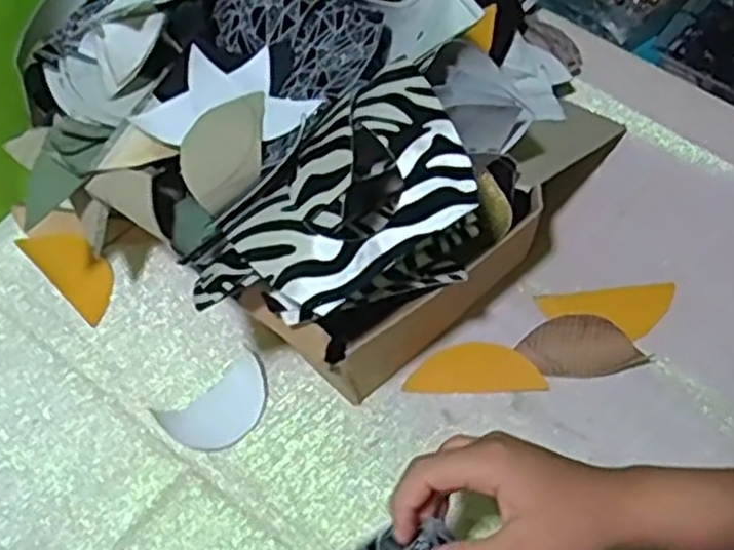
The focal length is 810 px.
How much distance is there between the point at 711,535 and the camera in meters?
0.391

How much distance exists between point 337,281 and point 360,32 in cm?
20.7

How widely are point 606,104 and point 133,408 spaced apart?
462 millimetres

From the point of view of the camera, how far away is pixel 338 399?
60.7cm

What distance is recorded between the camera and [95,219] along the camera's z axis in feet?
1.906

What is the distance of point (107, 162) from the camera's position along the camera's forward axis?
1.792ft

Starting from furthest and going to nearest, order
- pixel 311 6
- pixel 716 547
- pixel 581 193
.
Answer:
pixel 581 193 > pixel 311 6 > pixel 716 547

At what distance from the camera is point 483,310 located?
24.59 inches

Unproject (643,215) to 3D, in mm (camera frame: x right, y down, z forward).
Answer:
(222, -48, 642)

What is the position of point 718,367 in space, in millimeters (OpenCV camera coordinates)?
(262, 69, 593)

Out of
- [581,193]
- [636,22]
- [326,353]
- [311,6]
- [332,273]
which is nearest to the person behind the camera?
[332,273]

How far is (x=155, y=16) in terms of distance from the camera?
567mm

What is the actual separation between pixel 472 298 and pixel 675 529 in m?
0.258

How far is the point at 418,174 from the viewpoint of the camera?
455 millimetres

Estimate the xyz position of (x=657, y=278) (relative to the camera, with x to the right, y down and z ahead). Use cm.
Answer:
(23.1, 0.3, 63.4)

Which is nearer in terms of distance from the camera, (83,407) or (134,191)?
(134,191)

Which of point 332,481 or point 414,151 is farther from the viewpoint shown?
point 332,481

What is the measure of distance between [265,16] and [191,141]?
107 millimetres

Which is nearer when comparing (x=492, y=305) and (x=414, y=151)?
(x=414, y=151)

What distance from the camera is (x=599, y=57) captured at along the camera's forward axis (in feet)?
2.284

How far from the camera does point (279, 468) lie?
58.9 centimetres

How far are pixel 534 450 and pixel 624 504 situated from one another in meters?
0.051

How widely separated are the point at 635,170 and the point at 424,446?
28.3cm
